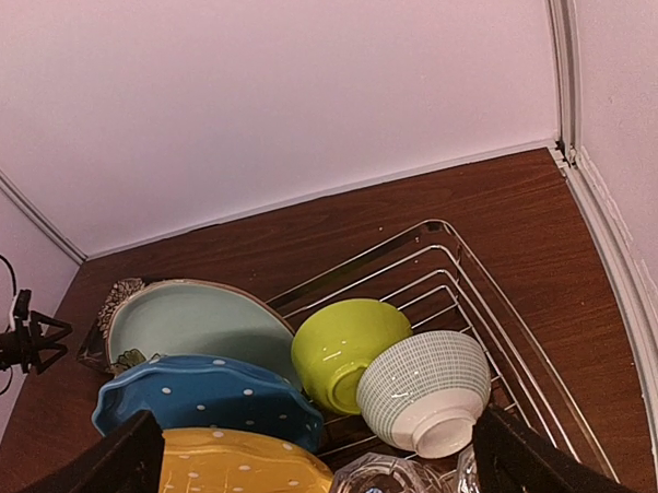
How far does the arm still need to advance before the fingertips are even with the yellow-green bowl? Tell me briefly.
159 millimetres along the approach axis.

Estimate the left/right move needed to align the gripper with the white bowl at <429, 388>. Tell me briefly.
About 76 millimetres right, I think.

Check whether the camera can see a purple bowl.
No.

